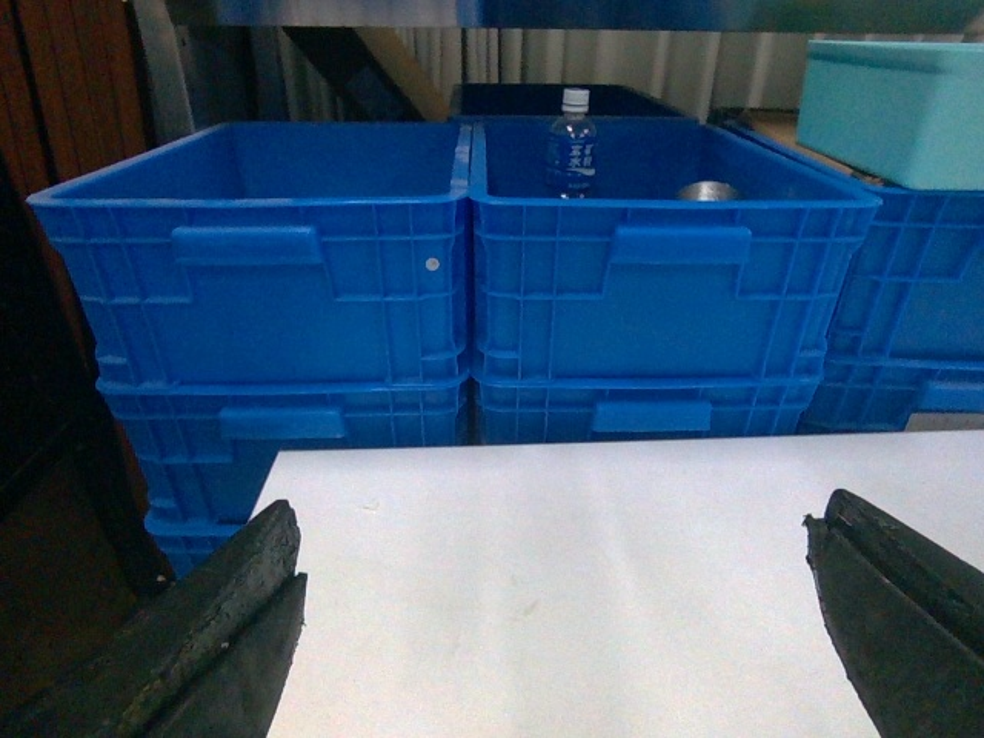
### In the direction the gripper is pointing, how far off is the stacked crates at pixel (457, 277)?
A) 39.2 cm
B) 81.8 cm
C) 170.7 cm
A

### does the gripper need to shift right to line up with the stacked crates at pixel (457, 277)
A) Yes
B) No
B

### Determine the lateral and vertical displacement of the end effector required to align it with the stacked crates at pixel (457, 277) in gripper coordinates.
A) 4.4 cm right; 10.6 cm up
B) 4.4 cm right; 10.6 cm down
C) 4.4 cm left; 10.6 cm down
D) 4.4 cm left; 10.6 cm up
C

